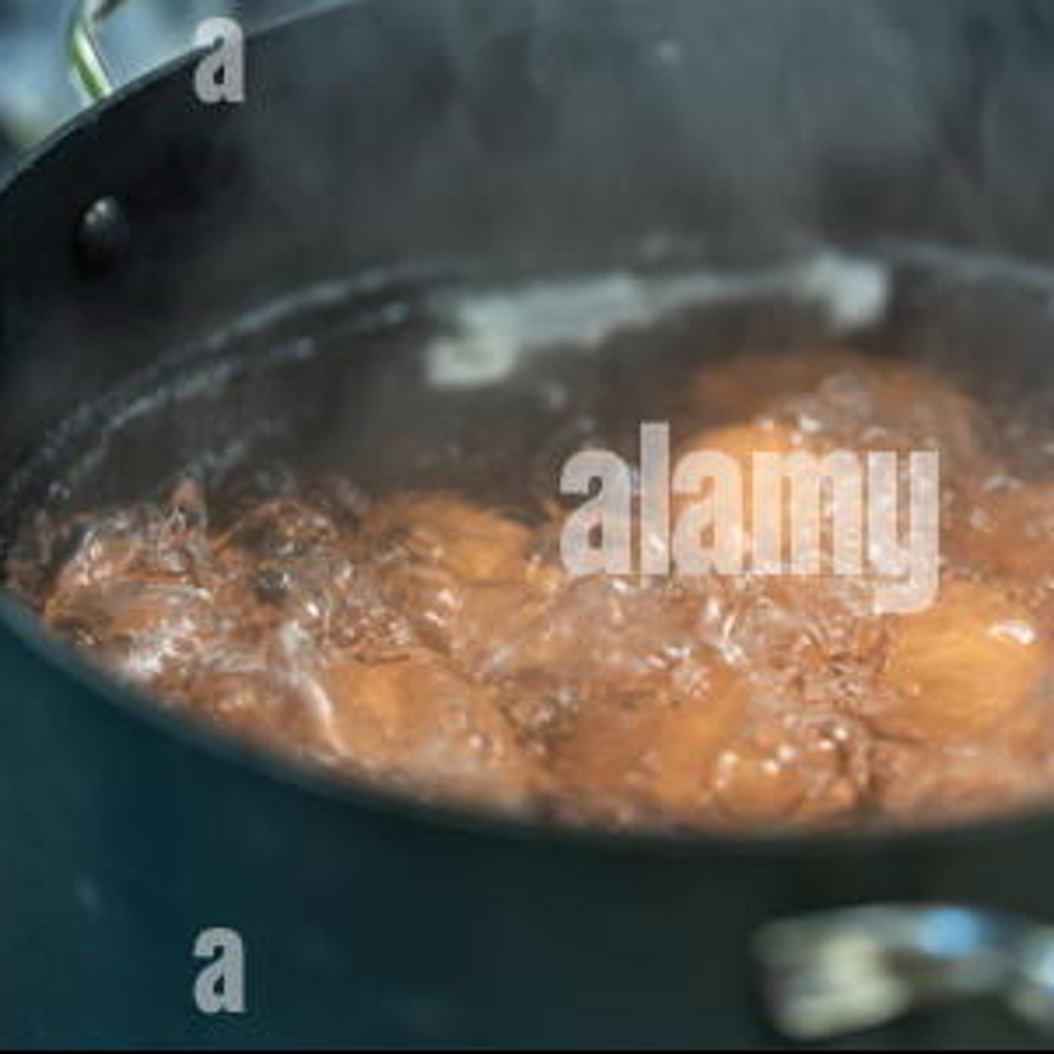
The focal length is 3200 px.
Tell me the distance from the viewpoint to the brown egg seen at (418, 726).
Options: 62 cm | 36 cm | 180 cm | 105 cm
62 cm
